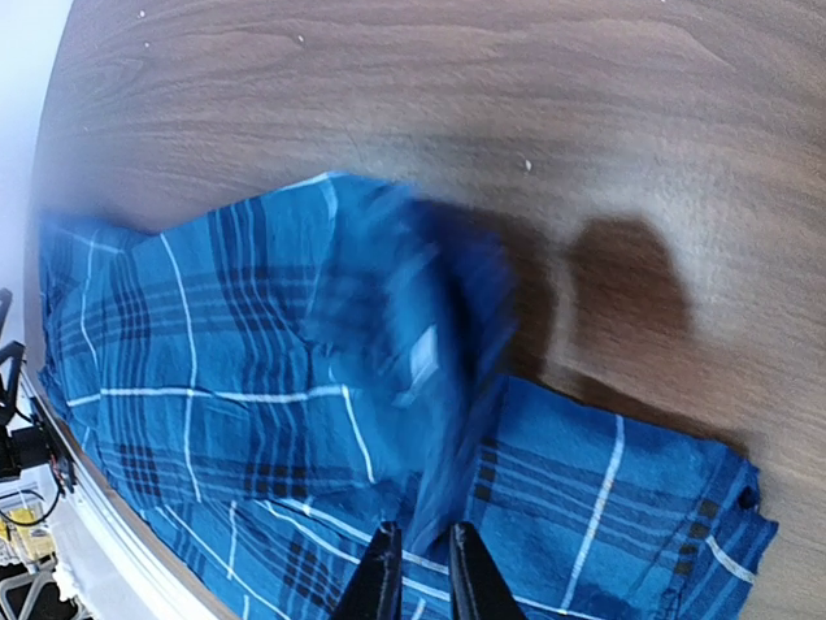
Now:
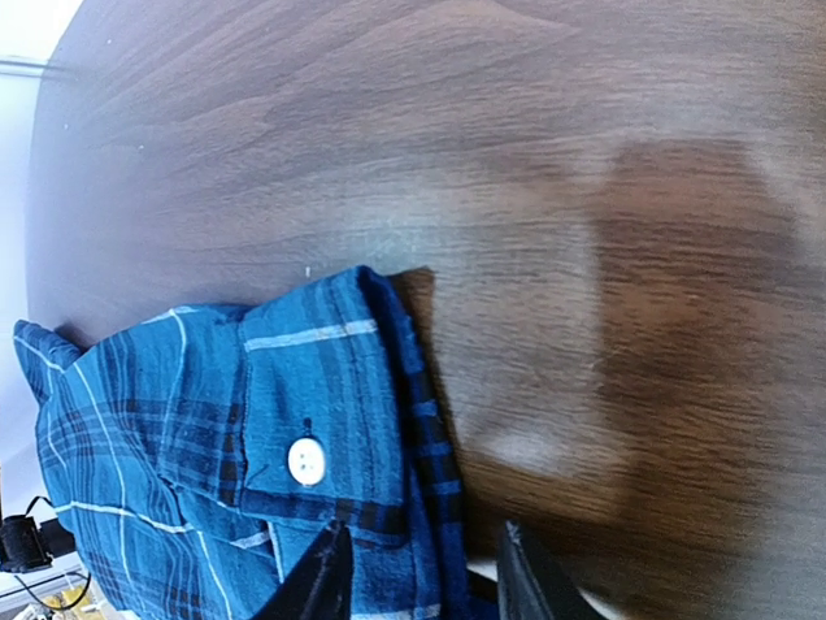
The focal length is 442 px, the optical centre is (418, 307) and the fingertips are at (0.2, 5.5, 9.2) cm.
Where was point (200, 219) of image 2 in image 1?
[397, 109]
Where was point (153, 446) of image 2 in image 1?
[294, 311]
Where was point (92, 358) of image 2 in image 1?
[201, 227]
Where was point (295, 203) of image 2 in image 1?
[522, 115]
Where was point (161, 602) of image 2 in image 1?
[241, 483]
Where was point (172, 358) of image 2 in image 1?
[316, 224]
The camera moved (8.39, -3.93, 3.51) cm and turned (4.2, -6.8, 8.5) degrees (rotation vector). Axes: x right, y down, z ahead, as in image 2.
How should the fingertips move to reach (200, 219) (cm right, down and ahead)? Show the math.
In image 1: (397, 109)
Lens distortion: too large to triangulate
Depth: about 15.3 cm
Right of the camera: about -8.4 cm
Down from the camera: about -3.4 cm
From the fingertips = (right, down, depth) - fingertips = (-8.4, -3.4, 15.3) - (0.2, 5.5, 9.2) = (-8.6, -8.9, 6.1) cm
Between the fingers? no
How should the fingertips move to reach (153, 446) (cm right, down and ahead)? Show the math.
In image 1: (294, 311)
Lens distortion: too large to triangulate
Depth: about 16.2 cm
Right of the camera: about -11.5 cm
Down from the camera: about 6.0 cm
From the fingertips = (right, down, depth) - fingertips = (-11.5, 6.0, 16.2) - (0.2, 5.5, 9.2) = (-11.7, 0.5, 7.0) cm
Between the fingers? no
